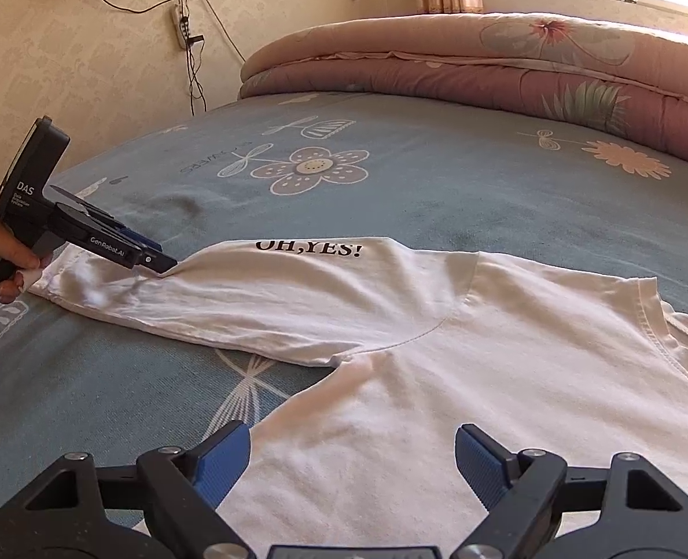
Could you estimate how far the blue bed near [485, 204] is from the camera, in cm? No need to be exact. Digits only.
43
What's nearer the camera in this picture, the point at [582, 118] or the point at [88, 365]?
point at [88, 365]
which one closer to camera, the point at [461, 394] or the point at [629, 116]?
point at [461, 394]
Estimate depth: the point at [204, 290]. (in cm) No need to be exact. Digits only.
35
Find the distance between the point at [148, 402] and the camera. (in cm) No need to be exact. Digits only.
26
